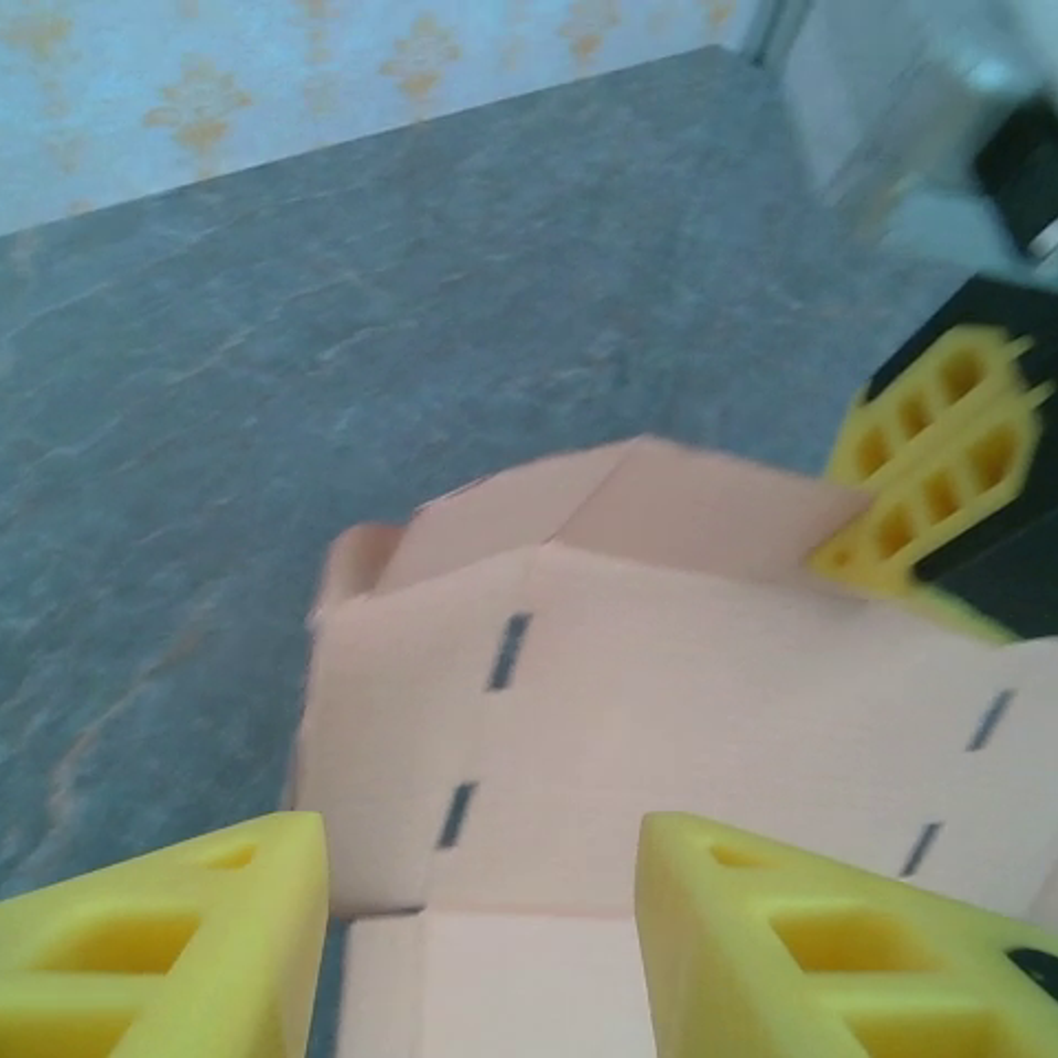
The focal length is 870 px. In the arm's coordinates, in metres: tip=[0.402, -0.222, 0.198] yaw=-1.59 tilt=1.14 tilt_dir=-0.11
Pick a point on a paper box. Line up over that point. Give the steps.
Paper box: at (596, 640)
Going straight down, the gripper lands: below the picture
Error right in the picture ≈ 0.041 m
Error up in the picture ≈ 0.075 m
Picture right, in the arm's axes = (cos(yaw), sin(yaw)) = (cos(-1.59), sin(-1.59)) = (-0.019, -1.000)
Picture up, in the arm's axes = (-sin(yaw), cos(yaw)) = (1.000, -0.019)
Move = error right * picture right + error up * picture up = 0.041 * (-0.019, -1.000) + 0.075 * (1.000, -0.019) = (0.074, -0.042) m
Goal = tip + move = (0.402, -0.222) + (0.074, -0.042) = (0.476, -0.264) m
Length of the move = sqrt(0.074^2 + (-0.042)^2) = 0.085 m
Lined up already (within 0.02 m)? 0.085 >= 0.02, so no
